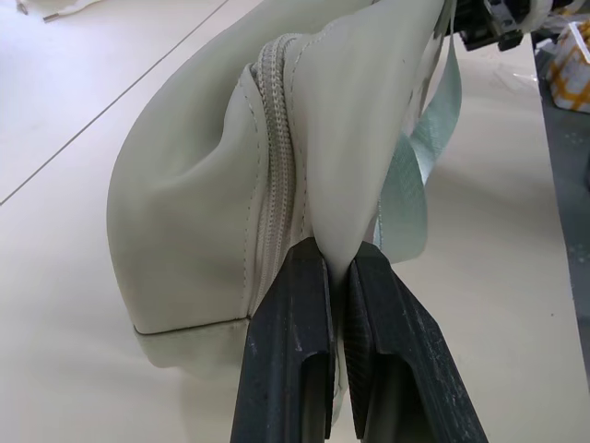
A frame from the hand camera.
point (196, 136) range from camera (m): 0.106
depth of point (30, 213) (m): 0.247
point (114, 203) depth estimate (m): 0.107
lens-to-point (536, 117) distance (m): 0.371
